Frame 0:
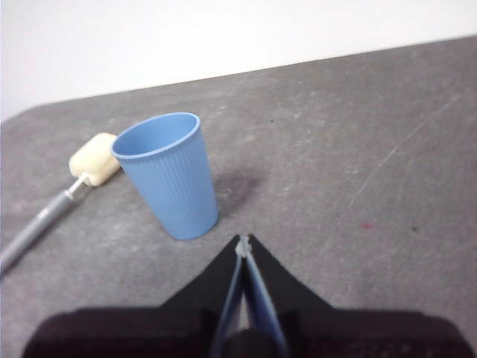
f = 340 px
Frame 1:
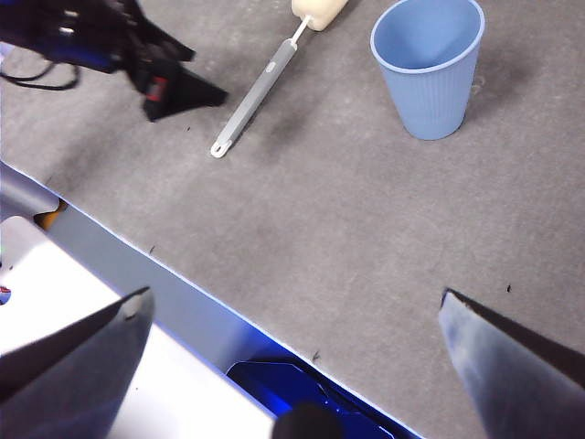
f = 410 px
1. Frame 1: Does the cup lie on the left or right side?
right
